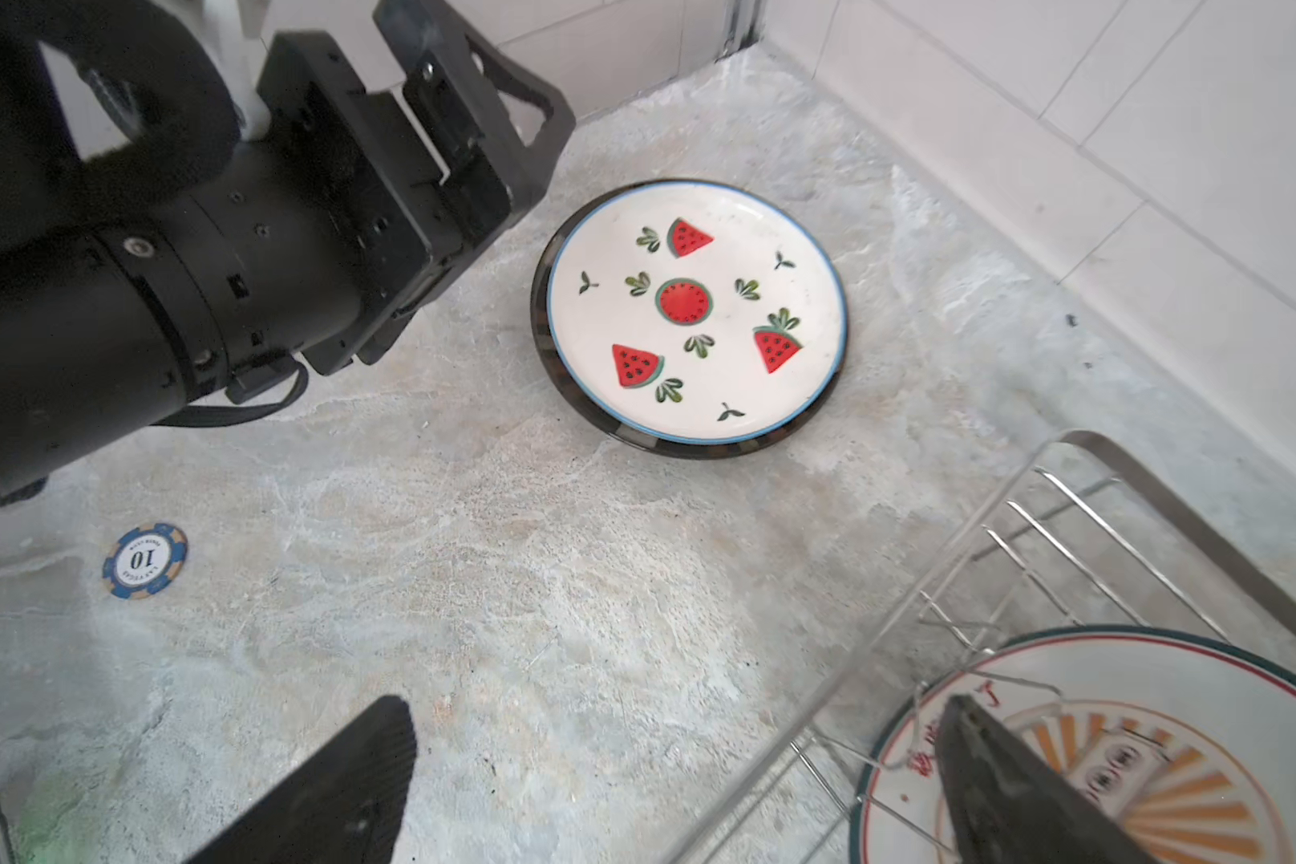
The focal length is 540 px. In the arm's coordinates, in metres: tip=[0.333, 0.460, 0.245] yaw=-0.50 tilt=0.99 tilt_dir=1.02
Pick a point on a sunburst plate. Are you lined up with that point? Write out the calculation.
Sunburst plate: at (1218, 736)
Spot straight below the gripper: (633, 737)
Error right in the image ≈ 0.223 m
Error up in the image ≈ 0.001 m
Image right, in the arm's axes = (cos(yaw), sin(yaw)) = (cos(-0.50), sin(-0.50)) = (0.878, -0.479)
Image up, in the arm's axes = (-sin(yaw), cos(yaw)) = (0.479, 0.878)
Move = error right × image right + error up × image up = 0.223 × (0.878, -0.479) + 0.001 × (0.479, 0.878) = (0.196, -0.106) m
New position = tip + move = (0.333, 0.460) + (0.196, -0.106) = (0.529, 0.354) m
Length of the move = √(0.196² + (-0.106)²) = 0.223 m
Lined up (within 0.02 m)? 0.223 ≥ 0.02, so no
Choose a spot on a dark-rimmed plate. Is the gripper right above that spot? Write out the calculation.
Dark-rimmed plate: at (667, 446)
Spot straight below the gripper: (633, 737)
Error right in the image ≈ 0.014 m
Error up in the image ≈ 0.145 m
Image right, in the arm's axes = (cos(yaw), sin(yaw)) = (cos(-0.50), sin(-0.50)) = (0.878, -0.479)
Image up, in the arm's axes = (-sin(yaw), cos(yaw)) = (0.479, 0.878)
Move = error right × image right + error up × image up = 0.014 × (0.878, -0.479) + 0.145 × (0.479, 0.878) = (0.082, 0.121) m
New position = tip + move = (0.333, 0.460) + (0.082, 0.121) = (0.415, 0.581) m
Length of the move = √(0.082² + 0.121²) = 0.146 m
Lined up (within 0.02 m)? 0.146 ≥ 0.02, so no
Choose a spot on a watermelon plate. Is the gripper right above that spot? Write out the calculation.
Watermelon plate: at (697, 309)
Spot straight below the gripper: (633, 737)
Error right in the image ≈ 0.035 m
Error up in the image ≈ 0.246 m
Image right, in the arm's axes = (cos(yaw), sin(yaw)) = (cos(-0.50), sin(-0.50)) = (0.878, -0.479)
Image up, in the arm's axes = (-sin(yaw), cos(yaw)) = (0.479, 0.878)
Move = error right × image right + error up × image up = 0.035 × (0.878, -0.479) + 0.246 × (0.479, 0.878) = (0.149, 0.199) m
New position = tip + move = (0.333, 0.460) + (0.149, 0.199) = (0.482, 0.659) m
Length of the move = √(0.149² + 0.199²) = 0.249 m
Lined up (within 0.02 m)? 0.249 ≥ 0.02, so no
